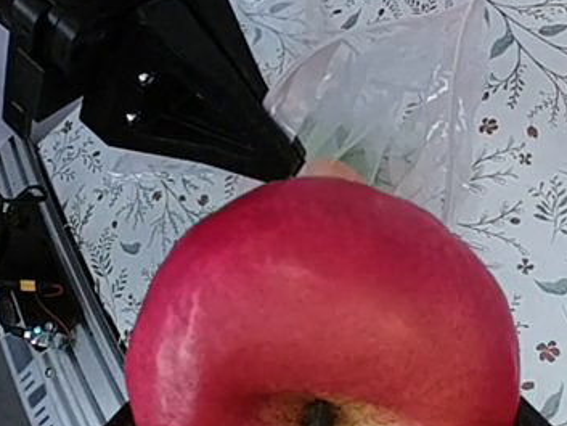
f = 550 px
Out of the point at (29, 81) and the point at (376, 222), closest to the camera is the point at (376, 222).
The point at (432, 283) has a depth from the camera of 8 cm.
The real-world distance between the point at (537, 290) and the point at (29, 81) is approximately 36 cm.
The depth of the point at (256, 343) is 8 cm.
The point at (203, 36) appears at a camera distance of 18 cm.
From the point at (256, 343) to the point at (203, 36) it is 14 cm.
